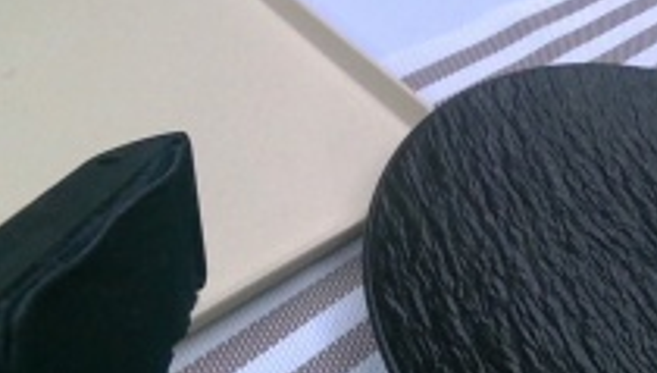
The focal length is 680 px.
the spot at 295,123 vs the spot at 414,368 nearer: the spot at 414,368
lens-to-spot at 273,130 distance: 29.6 cm
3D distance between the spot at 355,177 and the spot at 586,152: 9.5 cm
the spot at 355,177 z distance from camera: 27.5 cm
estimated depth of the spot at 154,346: 8.4 cm
